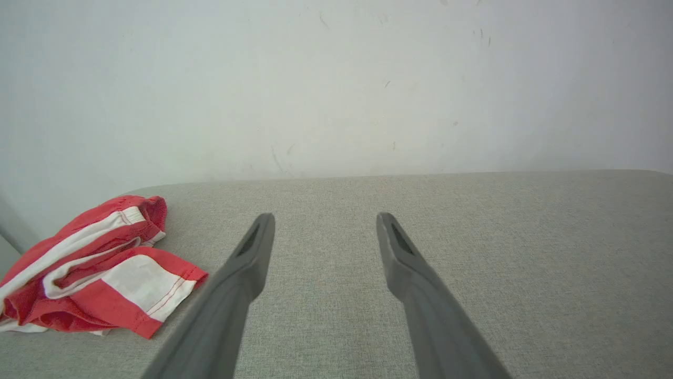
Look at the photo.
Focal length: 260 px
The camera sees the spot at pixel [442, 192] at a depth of 386 mm.
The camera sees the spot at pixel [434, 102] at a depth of 514 mm.
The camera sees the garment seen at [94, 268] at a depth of 228 mm.
